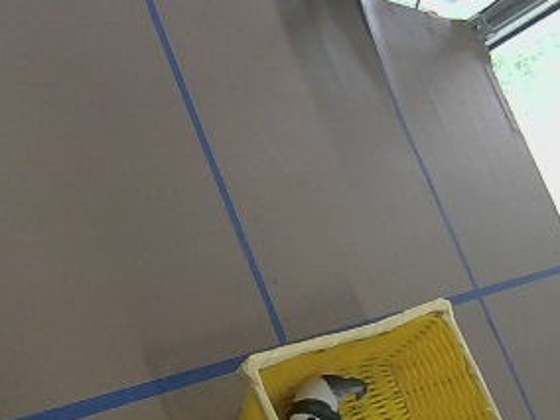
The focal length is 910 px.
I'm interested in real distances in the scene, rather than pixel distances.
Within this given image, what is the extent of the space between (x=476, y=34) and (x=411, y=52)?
0.285 metres

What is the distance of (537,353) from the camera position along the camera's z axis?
3.660 ft

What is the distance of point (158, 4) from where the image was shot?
2.637 ft

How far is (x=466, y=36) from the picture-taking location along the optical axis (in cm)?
142.2

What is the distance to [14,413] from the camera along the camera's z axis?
499 mm

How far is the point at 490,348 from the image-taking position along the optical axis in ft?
3.350

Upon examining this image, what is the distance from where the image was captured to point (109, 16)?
2.426ft

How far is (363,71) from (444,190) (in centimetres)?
17.0

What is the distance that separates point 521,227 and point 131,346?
78.5 centimetres

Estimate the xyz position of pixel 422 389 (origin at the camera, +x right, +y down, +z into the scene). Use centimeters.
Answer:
(12.5, 15.8, 80.4)

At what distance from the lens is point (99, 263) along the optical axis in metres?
0.606

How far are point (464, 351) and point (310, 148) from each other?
245 millimetres

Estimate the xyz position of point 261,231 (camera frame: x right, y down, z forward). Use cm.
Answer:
(-1.6, 1.8, 77.2)

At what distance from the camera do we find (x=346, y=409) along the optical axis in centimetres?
73.8

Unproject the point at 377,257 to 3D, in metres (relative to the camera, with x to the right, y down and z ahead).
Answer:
(0.096, 0.047, 0.913)

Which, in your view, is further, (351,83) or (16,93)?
(351,83)

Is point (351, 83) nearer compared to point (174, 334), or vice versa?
point (174, 334)

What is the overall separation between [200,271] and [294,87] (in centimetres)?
30.5

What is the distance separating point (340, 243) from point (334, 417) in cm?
23.7

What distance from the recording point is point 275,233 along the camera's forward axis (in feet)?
2.586
